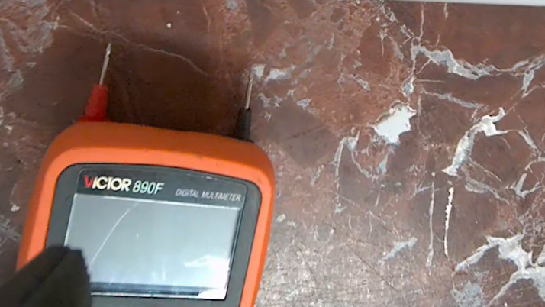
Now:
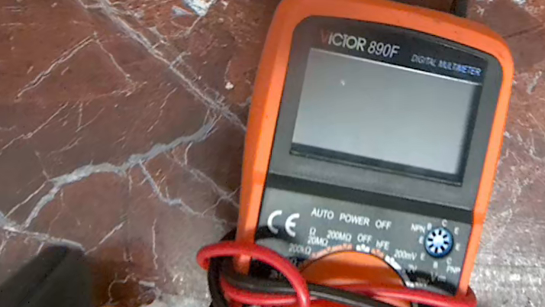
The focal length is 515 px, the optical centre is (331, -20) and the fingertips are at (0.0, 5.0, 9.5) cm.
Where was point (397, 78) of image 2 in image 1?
[161, 212]
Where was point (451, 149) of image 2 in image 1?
[215, 268]
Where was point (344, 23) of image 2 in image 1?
[108, 167]
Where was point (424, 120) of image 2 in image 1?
[187, 246]
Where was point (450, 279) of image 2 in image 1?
out of view
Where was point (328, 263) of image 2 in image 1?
out of view
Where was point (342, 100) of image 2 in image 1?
[106, 238]
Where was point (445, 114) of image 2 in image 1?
[208, 239]
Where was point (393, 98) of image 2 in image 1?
[157, 230]
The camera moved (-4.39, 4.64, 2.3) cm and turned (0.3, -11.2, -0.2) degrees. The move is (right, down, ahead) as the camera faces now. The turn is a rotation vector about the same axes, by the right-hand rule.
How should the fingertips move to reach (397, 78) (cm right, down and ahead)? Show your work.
Match in image 1: (161, 212)
Lens distortion: small
Without the rotation = (161, 212) rotated by (-0.3, 11.2, 0.2) degrees = (266, 205)
Parallax in x = 266 − 397 = -131 px
Pixels from centre = 266 − 331 = -65 px
Depth = (focal length × move right − pixels from centre × move ahead) ÷ parallax = (515 × (-4.39) − (-65) × 2.3) ÷ (-131) = (-2260.85 − (-149.5)) ÷ (-131) = -2111.35 ÷ (-131) = 16.1 cm
Right of the camera ≈ 2.1 cm
Down from the camera ≈ 2.9 cm
From the fingertips = (right, down, depth) − fingertips = (2.1, 2.9, 16.1) − (0.0, 5.0, 9.5) = (2.1, -2.1, 6.6) cm
Would closing now pinch that exact spot? no
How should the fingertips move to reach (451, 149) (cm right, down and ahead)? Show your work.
Match in image 1: (215, 268)
Lens distortion: small
Without the rotation = (215, 268) rotated by (-0.3, 11.2, 0.2) degrees = (316, 264)
Parallax in x = 316 − 451 = -135 px
Pixels from centre = 316 − 331 = -15 px
Depth = (focal length × move right − pixels from centre × move ahead) ÷ parallax = (515 × (-4.39) − (-15) × 2.3) ÷ (-135) = (-2260.85 − (-34.5)) ÷ (-135) = -2226.35 ÷ (-135) = 16.5 cm
Right of the camera ≈ 3.8 cm
Down from the camera ≈ 5.1 cm
From the fingertips = (right, down, depth) − fingertips = (3.8, 5.1, 16.5) − (0.0, 5.0, 9.5) = (3.8, 0.1, 7.0) cm
Would closing now pinch that exact spot? no
